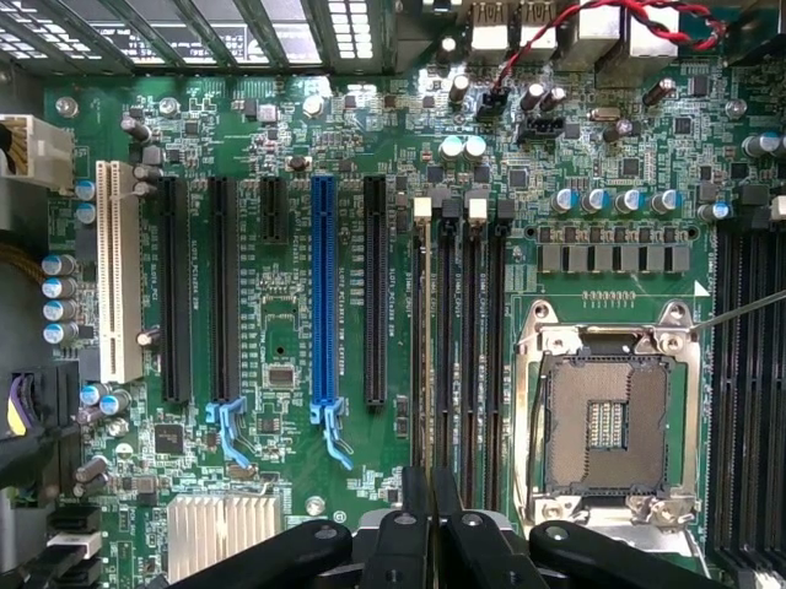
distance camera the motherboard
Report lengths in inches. 7.9
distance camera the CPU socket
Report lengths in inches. 7.9
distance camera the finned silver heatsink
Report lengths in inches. 7.8
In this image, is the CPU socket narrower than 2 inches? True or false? false
